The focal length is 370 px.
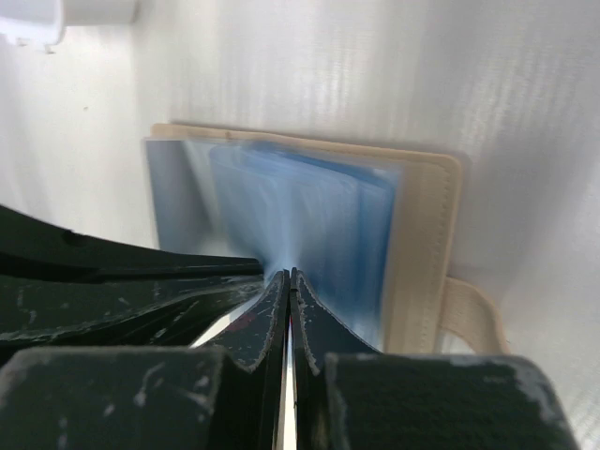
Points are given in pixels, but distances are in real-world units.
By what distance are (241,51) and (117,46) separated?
0.101 m

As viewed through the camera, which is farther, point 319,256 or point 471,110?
point 319,256

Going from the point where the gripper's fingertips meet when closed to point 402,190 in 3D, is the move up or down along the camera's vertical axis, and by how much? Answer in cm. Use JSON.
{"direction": "up", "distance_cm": 3.3}

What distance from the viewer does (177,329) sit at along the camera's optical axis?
0.158 m

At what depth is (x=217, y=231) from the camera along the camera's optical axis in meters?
0.185

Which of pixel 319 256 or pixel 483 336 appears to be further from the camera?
pixel 319 256

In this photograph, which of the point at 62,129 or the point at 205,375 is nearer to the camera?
the point at 205,375

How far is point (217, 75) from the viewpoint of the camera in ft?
0.541

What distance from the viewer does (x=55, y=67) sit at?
264 millimetres

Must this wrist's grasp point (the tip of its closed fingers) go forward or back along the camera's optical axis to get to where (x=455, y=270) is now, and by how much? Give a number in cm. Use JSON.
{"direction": "back", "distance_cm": 2.6}

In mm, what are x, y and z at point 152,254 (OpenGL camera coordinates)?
(-59, -11, -147)

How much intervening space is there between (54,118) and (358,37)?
0.277 metres

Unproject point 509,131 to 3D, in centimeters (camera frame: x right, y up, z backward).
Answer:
(5.8, 2.7, -10.1)

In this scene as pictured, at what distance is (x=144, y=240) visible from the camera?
25.8 centimetres

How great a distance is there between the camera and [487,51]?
0.099 meters

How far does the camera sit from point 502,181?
0.106 metres

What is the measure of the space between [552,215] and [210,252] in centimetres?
14.4

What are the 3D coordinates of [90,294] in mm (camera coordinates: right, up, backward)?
(-70, -22, -122)

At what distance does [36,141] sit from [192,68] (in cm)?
25.1

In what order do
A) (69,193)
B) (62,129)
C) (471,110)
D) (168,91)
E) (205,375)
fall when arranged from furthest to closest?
(69,193)
(62,129)
(168,91)
(471,110)
(205,375)

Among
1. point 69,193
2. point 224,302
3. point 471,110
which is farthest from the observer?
point 69,193

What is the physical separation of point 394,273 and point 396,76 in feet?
0.222

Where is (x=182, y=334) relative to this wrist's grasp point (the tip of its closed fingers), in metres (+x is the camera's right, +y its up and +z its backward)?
(-0.048, -0.027, -0.013)

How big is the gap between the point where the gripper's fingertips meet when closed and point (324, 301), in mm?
20

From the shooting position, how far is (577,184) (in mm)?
95

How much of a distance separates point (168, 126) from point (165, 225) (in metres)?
0.055

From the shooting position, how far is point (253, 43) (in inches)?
5.80
